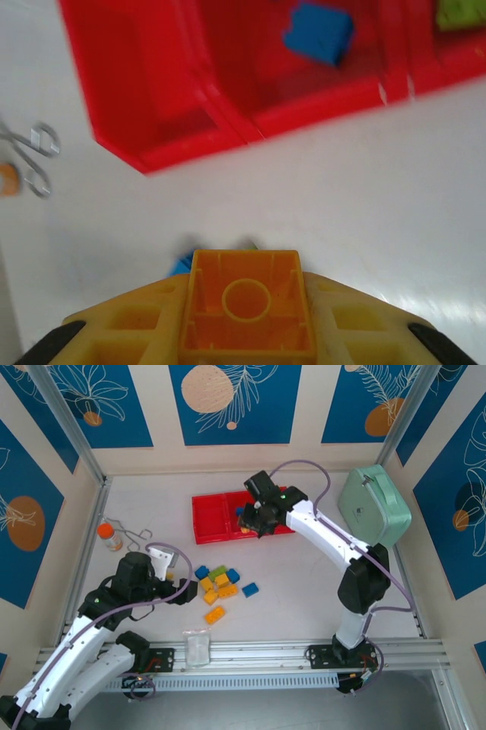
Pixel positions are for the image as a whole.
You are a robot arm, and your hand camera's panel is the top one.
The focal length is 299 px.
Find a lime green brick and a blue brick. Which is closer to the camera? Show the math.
Lime green brick: pixel (459, 14), depth ≈ 18.7 cm
Blue brick: pixel (319, 32), depth ≈ 21.0 cm
Comparison: 18.7 < 21.0
Closer: lime green brick
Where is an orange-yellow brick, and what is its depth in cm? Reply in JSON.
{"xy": [244, 300], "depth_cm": 8.2}
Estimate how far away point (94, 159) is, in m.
0.375
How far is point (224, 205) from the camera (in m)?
0.302
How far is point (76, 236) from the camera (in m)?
0.415
